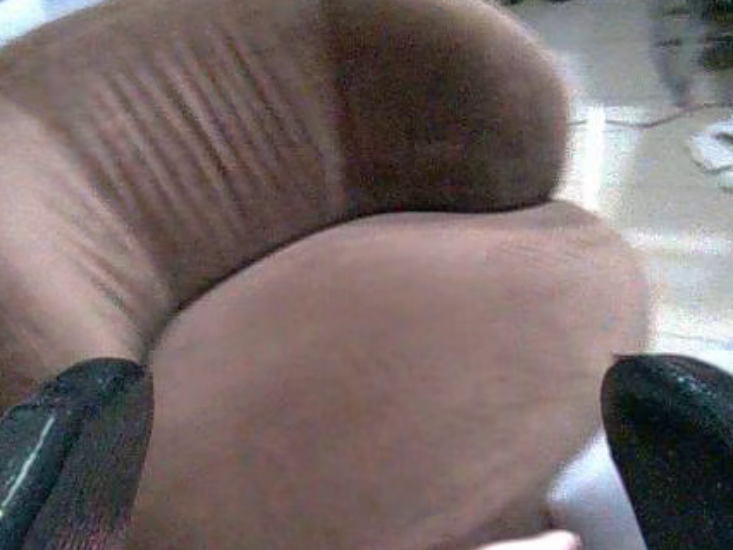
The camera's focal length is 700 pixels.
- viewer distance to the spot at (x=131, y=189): 883 mm
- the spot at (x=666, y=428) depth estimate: 88 mm
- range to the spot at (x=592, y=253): 877 mm
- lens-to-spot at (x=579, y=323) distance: 767 mm
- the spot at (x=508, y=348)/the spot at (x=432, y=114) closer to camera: the spot at (x=508, y=348)
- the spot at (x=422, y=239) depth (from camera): 954 mm
